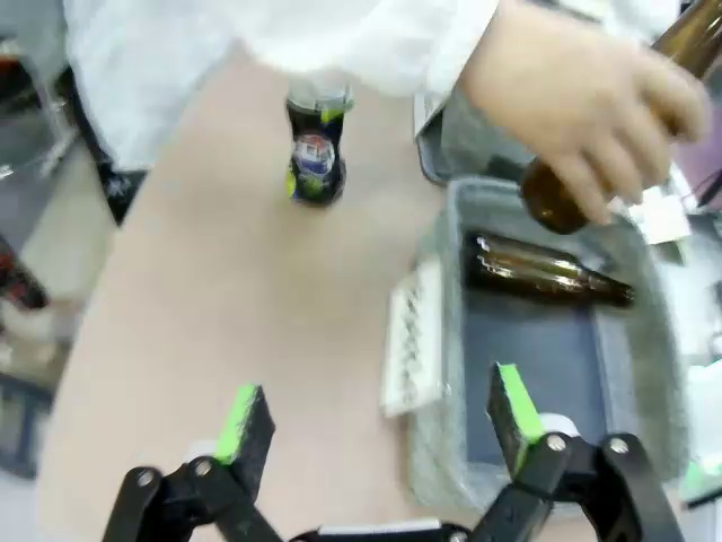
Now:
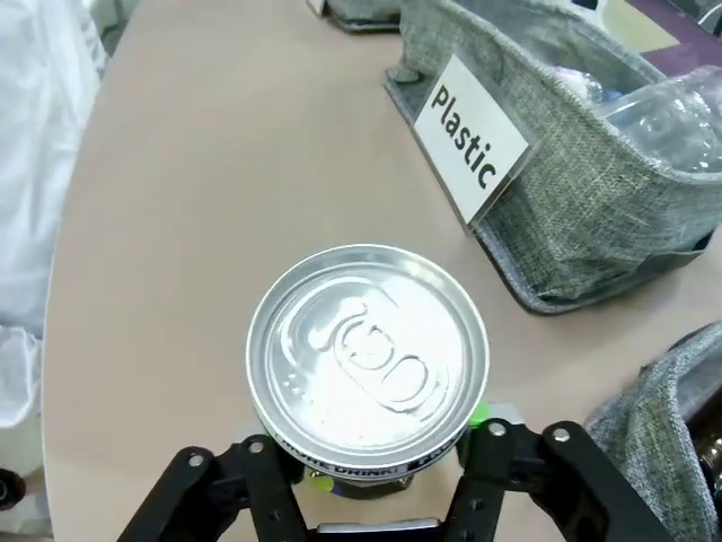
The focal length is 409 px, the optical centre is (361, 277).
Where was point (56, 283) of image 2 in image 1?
[199, 100]
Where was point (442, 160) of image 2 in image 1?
[418, 107]
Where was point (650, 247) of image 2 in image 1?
[490, 148]
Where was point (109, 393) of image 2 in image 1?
[210, 142]
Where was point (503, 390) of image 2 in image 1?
[393, 196]
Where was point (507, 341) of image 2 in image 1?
[406, 182]
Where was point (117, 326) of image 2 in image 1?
[226, 122]
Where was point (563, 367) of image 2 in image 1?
[432, 203]
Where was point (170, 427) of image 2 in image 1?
[233, 159]
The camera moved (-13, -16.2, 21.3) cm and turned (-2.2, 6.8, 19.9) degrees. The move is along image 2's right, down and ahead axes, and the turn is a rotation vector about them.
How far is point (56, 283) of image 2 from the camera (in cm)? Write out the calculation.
Same point in image 1: (199, 100)
Lens distortion: too large to triangulate
Estimated depth: about 23.4 cm
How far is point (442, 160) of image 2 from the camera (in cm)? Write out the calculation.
Same point in image 1: (418, 107)
Lens distortion: too large to triangulate
Estimated depth: about 29.3 cm
